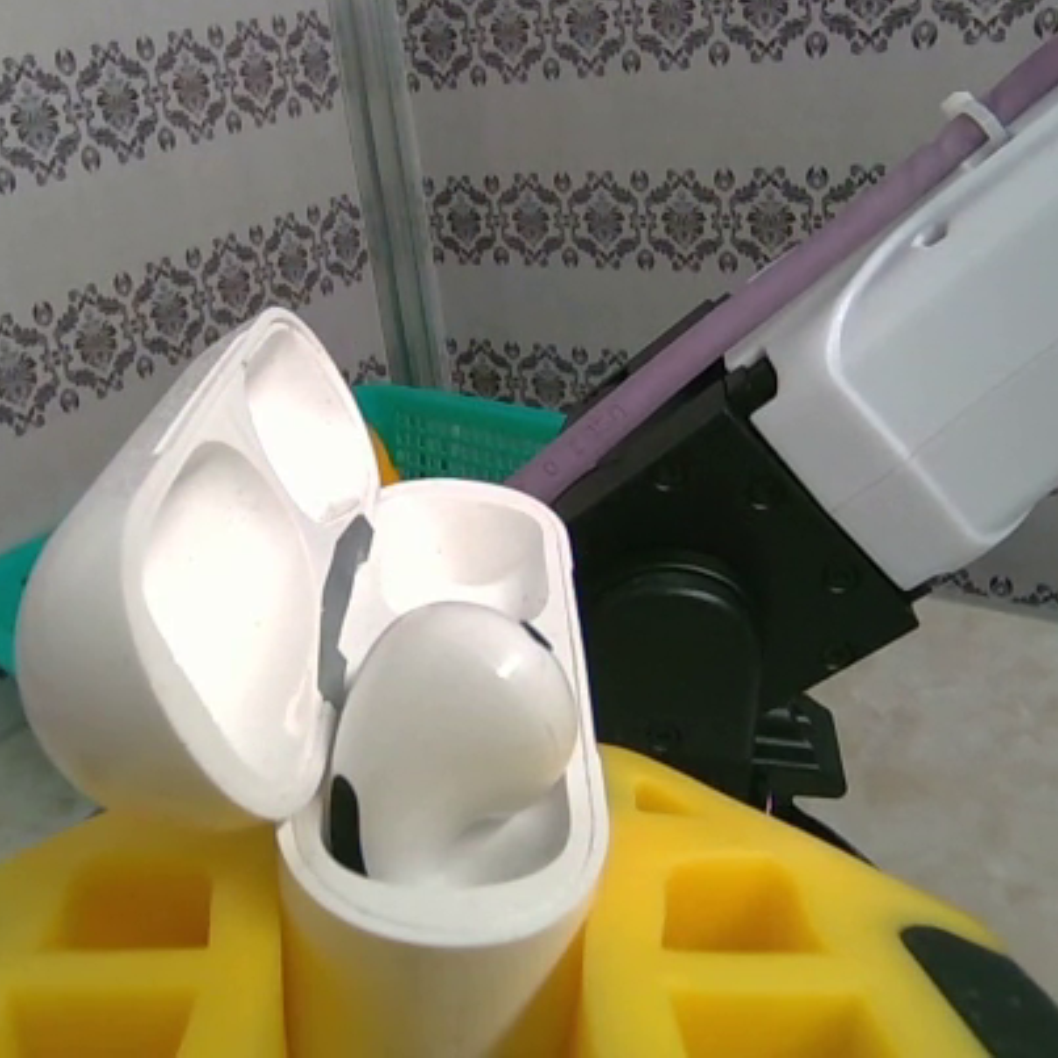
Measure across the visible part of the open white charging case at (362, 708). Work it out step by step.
True size ≈ 4.2 cm
Edges: (133, 437), (564, 946)
Size in the image = √((564 − 133)² + (946 − 437)²) = 667 px
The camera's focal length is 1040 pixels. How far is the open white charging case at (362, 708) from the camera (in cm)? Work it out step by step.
Depth = focal length × true size / size in the image = 1040 × 4.2 / 667 = 6.5 cm
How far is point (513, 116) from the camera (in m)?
0.74
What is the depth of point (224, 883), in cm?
6.7
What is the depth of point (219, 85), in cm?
69.1
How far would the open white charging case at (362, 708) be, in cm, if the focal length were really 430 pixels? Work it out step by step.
Depth = focal length × true size / size in the image = 430 × 4.2 / 667 = 2.7 cm
